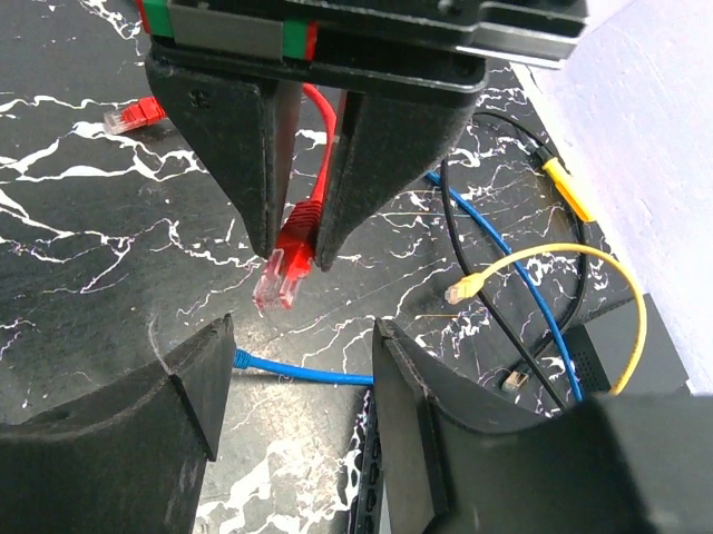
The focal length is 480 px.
Operator: Do you know how wide the red plug @ (x=286, y=272) is?
Robot: 1.2cm
Operator: Estimate depth: the red plug @ (x=286, y=272).
a) 2.6cm
b) 14.3cm
c) 8.2cm
d) 4.6cm
Robot: b) 14.3cm
